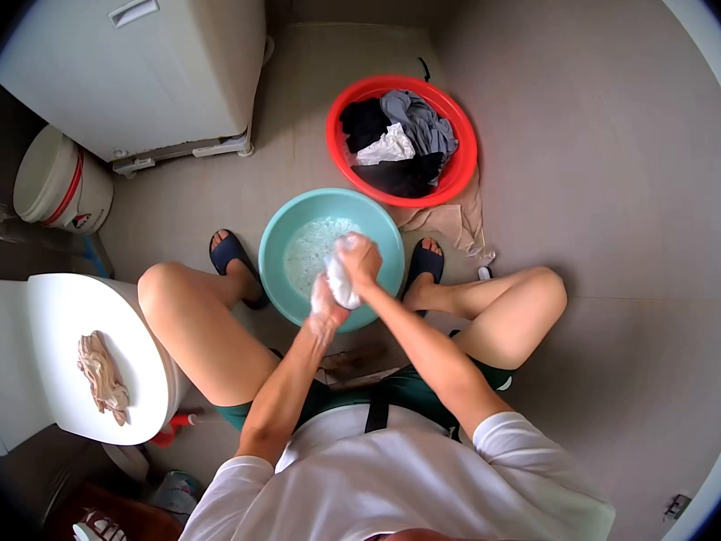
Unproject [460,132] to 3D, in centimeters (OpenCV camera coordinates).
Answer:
(31.5, -43.5, 75.9)

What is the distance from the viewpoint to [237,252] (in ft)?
2.405

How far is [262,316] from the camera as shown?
85.0 cm

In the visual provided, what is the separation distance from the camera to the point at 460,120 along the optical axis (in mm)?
730

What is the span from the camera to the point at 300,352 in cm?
42.0

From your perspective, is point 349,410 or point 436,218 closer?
point 349,410

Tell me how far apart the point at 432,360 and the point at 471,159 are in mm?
638

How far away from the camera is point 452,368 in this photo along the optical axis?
34.6 cm

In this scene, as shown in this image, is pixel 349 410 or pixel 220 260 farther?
pixel 220 260

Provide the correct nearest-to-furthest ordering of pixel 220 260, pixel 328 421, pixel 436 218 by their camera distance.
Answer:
pixel 328 421, pixel 220 260, pixel 436 218

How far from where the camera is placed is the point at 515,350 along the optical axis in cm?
39.4

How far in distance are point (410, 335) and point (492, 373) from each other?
0.198m

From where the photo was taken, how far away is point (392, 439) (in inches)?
12.49

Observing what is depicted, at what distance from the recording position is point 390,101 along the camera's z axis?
0.717m

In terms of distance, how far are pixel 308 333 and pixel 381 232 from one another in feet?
1.299

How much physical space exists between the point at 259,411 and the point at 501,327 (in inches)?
15.88

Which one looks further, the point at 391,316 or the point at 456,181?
the point at 456,181

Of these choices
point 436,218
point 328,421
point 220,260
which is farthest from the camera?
point 436,218

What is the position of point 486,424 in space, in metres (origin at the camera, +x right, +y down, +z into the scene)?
(0.147, 0.183, 0.267)

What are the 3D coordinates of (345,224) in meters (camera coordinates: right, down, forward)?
(-0.046, -0.137, 0.814)

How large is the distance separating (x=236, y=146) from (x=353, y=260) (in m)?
0.539

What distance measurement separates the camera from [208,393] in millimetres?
350

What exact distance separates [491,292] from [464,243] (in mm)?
375
